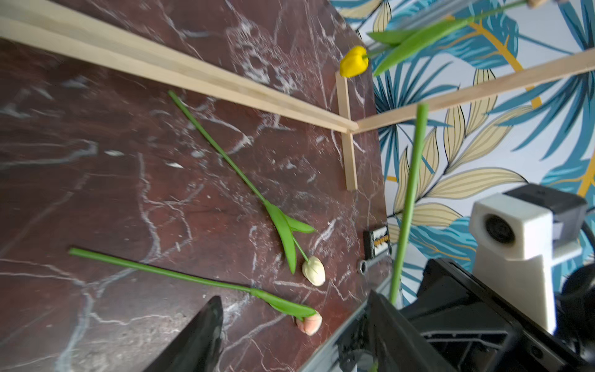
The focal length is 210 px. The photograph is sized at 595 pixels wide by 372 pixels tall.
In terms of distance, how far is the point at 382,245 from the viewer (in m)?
0.598

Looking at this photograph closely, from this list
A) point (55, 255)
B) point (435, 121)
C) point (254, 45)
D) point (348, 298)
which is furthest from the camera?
point (435, 121)

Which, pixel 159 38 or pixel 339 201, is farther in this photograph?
pixel 339 201

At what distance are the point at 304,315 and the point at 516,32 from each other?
0.807 m

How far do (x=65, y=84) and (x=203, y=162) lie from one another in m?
0.121

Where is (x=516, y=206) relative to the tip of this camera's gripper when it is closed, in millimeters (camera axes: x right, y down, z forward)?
(138, -38, 35)

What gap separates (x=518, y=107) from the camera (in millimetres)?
528

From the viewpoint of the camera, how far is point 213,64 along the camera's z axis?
269mm

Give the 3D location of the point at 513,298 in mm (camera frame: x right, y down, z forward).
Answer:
(159, 78, 152)

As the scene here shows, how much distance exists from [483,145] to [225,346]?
0.739 meters

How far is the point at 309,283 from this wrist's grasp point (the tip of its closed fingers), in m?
0.296

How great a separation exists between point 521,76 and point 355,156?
31.8 cm

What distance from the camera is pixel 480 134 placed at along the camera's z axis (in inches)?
22.75

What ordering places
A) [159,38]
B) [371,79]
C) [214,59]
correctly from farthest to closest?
[371,79], [214,59], [159,38]

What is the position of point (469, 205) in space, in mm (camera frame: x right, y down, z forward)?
(497, 54, 597)

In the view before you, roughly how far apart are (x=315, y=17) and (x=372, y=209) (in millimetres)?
479

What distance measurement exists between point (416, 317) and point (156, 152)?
264 mm

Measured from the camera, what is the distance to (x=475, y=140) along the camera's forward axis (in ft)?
1.921

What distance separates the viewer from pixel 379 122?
453mm

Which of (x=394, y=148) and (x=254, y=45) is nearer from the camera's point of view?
(x=254, y=45)

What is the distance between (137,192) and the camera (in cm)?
19.6

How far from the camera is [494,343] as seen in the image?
13.5 cm

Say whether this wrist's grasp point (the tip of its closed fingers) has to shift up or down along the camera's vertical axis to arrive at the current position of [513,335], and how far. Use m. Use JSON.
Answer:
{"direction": "down", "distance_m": 0.040}

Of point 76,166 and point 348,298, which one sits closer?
point 76,166

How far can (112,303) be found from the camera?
0.176 metres

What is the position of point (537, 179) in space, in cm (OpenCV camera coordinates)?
(59.0, -1.4, 51.0)

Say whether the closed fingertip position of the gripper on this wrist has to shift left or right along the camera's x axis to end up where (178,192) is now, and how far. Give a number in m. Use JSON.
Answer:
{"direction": "left", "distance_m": 0.126}
